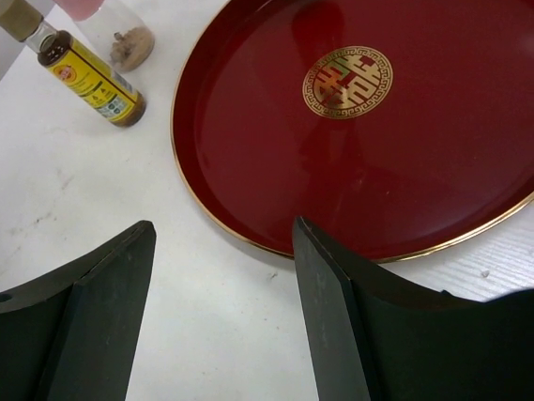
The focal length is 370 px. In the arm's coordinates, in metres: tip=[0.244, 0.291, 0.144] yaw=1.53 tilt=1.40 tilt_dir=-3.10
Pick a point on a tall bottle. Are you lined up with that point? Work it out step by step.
Tall bottle: at (63, 55)
Spot straight below the gripper: (307, 288)
Offset right in the picture ≈ -0.160 m
Offset up in the picture ≈ 0.188 m
Picture right, in the arm's axes = (cos(yaw), sin(yaw)) = (cos(1.53), sin(1.53)) = (0.041, 0.999)
Picture up, in the arm's axes = (-sin(yaw), cos(yaw)) = (-0.999, 0.041)
Move = offset right × picture right + offset up × picture up = -0.160 × (0.041, 0.999) + 0.188 × (-0.999, 0.041) = (-0.194, -0.152) m
Target = tip + move = (0.244, 0.291) + (-0.194, -0.152) = (0.050, 0.139) m
Length of the move = √((-0.194)² + (-0.152)²) = 0.246 m
Lined up (within 0.02 m)? 0.246 ≥ 0.02, so no
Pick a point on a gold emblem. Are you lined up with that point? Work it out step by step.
Gold emblem: at (349, 81)
Spot straight below the gripper: (307, 288)
Offset right in the picture ≈ 0.055 m
Offset up in the picture ≈ 0.154 m
Picture right, in the arm's axes = (cos(yaw), sin(yaw)) = (cos(1.53), sin(1.53)) = (0.041, 0.999)
Picture up, in the arm's axes = (-sin(yaw), cos(yaw)) = (-0.999, 0.041)
Move = offset right × picture right + offset up × picture up = 0.055 × (0.041, 0.999) + 0.154 × (-0.999, 0.041) = (-0.152, 0.061) m
Target = tip + move = (0.244, 0.291) + (-0.152, 0.061) = (0.092, 0.352) m
Length of the move = √((-0.152)² + 0.061²) = 0.164 m
Lined up (within 0.02 m)? 0.164 ≥ 0.02, so no
